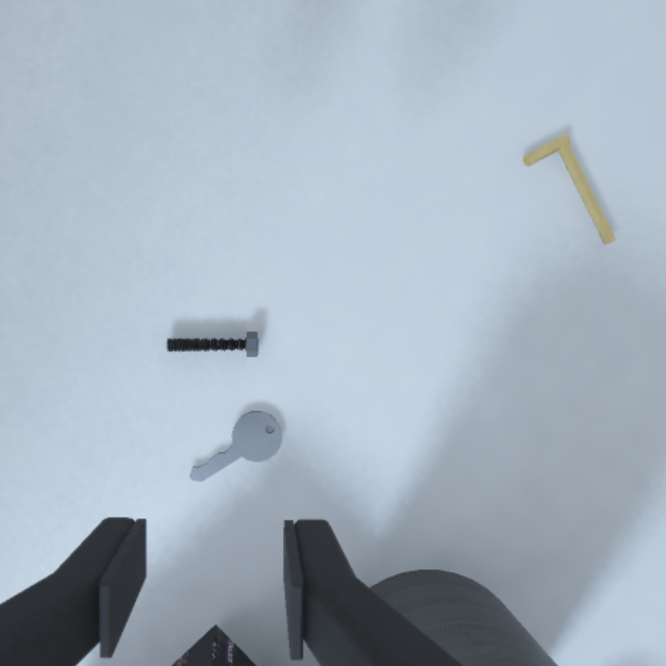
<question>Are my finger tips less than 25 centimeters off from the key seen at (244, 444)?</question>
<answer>Yes.</answer>
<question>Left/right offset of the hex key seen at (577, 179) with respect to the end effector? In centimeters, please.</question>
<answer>14.3 centimeters right.</answer>
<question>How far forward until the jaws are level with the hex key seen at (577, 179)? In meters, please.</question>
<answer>0.107 meters.</answer>
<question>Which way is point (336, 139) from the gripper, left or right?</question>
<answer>Right.</answer>
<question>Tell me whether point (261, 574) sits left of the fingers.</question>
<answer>No.</answer>
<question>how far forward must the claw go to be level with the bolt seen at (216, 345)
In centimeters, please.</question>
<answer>10.0 centimeters.</answer>
